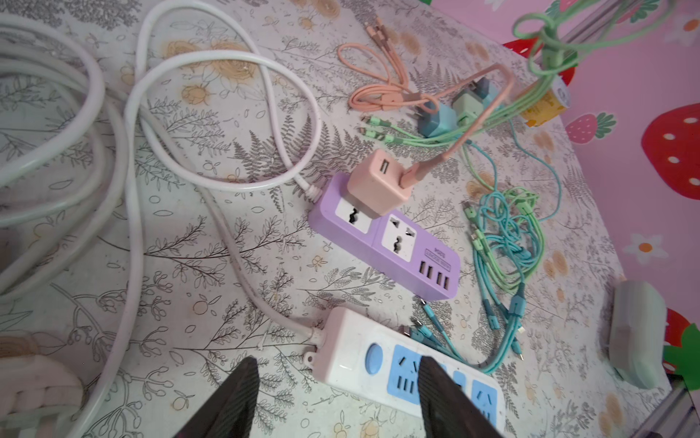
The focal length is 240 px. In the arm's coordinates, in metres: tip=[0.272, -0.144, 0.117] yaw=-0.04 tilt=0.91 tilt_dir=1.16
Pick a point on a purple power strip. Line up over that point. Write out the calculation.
Purple power strip: at (428, 274)
Going straight down, the gripper lands at: (277, 351)
Error right in the picture ≈ 0.136 m
Error up in the picture ≈ 0.058 m
Picture right, in the arm's axes = (cos(yaw), sin(yaw)) = (cos(-0.04), sin(-0.04)) = (0.999, -0.040)
Picture up, in the arm's axes = (-sin(yaw), cos(yaw)) = (0.040, 0.999)
Move = error right × picture right + error up × picture up = 0.136 × (0.999, -0.040) + 0.058 × (0.040, 0.999) = (0.138, 0.053) m
New position = tip + move = (0.272, -0.144) + (0.138, 0.053) = (0.410, -0.091) m
Length of the move = √(0.138² + 0.053²) = 0.148 m
Lined up to begin with (within 0.02 m)? 0.148 ≥ 0.02, so no
